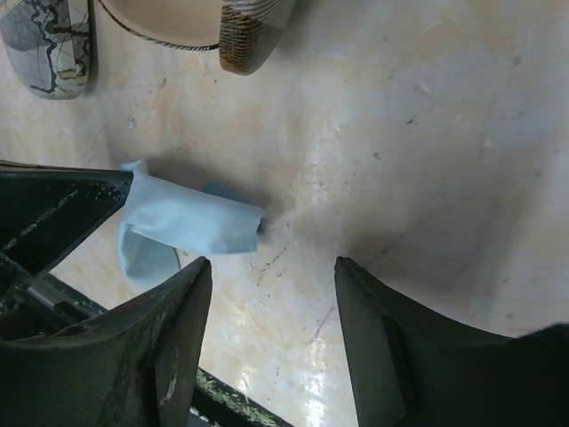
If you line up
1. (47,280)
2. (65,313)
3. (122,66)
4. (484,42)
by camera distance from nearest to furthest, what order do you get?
1. (484,42)
2. (122,66)
3. (65,313)
4. (47,280)

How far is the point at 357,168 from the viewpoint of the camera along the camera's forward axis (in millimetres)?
137

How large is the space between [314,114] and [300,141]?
0.013 meters

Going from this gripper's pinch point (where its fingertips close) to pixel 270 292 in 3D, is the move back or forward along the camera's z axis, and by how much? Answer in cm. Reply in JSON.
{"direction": "forward", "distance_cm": 3.4}

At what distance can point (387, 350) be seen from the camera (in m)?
0.081

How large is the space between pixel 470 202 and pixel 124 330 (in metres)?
0.110

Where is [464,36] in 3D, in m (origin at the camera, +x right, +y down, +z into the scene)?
(0.056, -0.056, 0.106)

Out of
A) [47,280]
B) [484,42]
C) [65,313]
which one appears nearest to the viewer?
[484,42]

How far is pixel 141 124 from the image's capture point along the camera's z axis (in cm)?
21.5

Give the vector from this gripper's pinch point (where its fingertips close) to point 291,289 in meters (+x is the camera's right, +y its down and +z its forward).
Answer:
(0.007, 0.016, 0.025)

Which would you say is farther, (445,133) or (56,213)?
(56,213)

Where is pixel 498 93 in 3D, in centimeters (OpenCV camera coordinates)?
(6.5, -3.7, 10.5)

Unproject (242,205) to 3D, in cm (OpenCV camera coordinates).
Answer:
(-2.1, -0.6, 17.2)

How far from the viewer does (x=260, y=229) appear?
0.176 meters

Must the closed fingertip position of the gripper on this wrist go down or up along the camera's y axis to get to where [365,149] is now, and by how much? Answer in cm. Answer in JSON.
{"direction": "up", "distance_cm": 4.6}

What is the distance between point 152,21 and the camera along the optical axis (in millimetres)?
136

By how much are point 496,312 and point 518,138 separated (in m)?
0.059

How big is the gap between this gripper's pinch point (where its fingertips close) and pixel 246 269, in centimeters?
4.5

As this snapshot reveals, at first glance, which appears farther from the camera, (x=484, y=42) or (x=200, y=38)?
(x=200, y=38)

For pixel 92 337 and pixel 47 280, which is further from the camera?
pixel 47 280

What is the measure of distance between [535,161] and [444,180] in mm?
26

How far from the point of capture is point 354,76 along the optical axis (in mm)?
129

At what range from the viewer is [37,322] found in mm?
399

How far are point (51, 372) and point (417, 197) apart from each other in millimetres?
116

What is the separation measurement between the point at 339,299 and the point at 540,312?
0.222 ft

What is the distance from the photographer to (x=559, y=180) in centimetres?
10.1

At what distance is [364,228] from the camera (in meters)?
0.142
